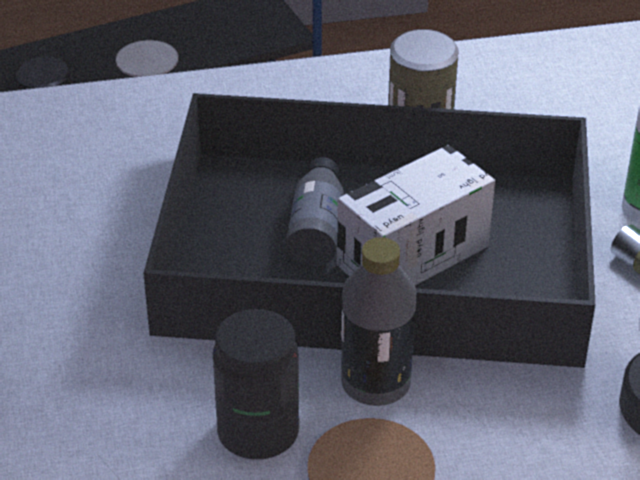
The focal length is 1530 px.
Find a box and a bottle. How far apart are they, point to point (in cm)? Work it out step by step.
Box: pixel (420, 214), depth ≈ 133.9 cm
Bottle: pixel (378, 326), depth ≈ 122.1 cm
Offset across the image ≈ 10.0 cm
Depth offset = 133.9 - 122.1 = 11.8 cm
Total distance = sqrt(offset across the image^2 + depth offset^2) = sqrt(10.0^2 + 11.8^2) = 15.5 cm
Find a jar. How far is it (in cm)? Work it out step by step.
Location: (256, 384)
Edge pixels: (255, 309), (255, 459)
Size in pixels = 459 - 309 = 150 px
Actual size ≈ 12.4 cm
Distance from the camera = focal length * actual size / size in pixels = 1530 * 12.4 / 150 = 126.5 cm
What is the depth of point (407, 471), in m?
1.225
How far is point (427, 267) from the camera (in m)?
1.385
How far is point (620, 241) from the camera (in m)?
1.400
